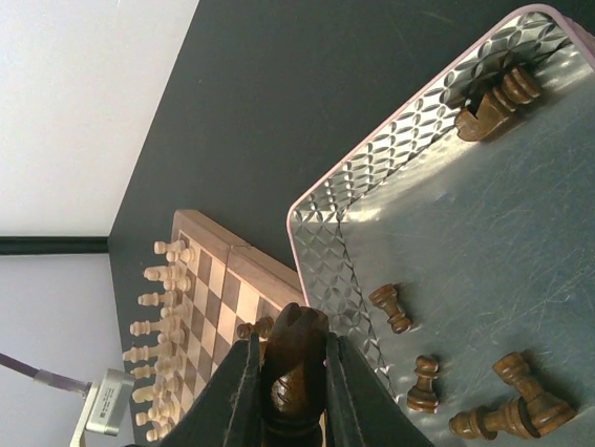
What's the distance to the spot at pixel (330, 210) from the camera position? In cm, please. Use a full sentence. Seen from the camera, the spot at pixel (330, 210) lies at a depth of 27.4 cm.
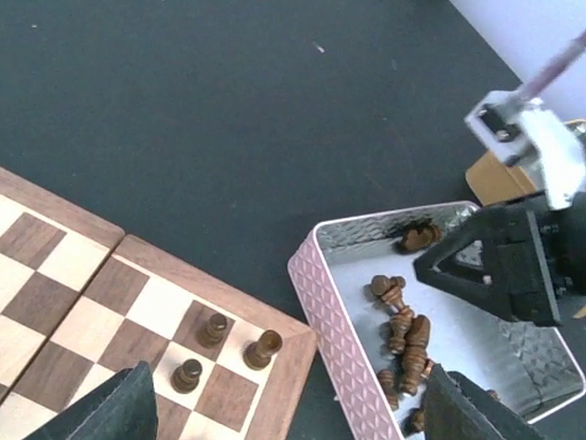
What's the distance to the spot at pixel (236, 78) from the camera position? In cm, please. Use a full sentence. Seen from the camera, the spot at pixel (236, 78) lies at a depth of 47.3 cm.
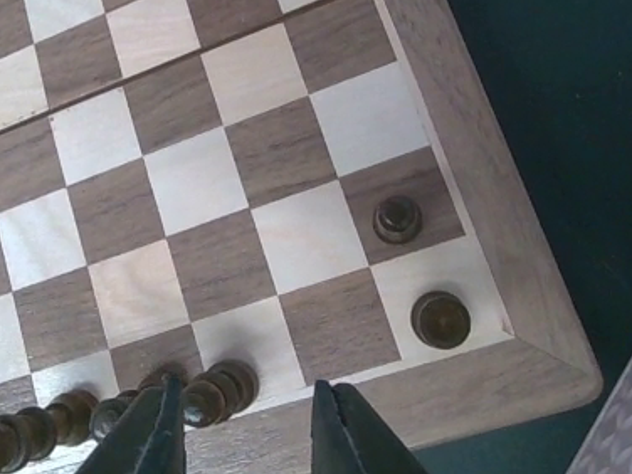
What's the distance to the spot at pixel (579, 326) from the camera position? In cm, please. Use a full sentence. Seen from the camera, the spot at pixel (579, 326) lies at a depth of 20.2 cm.
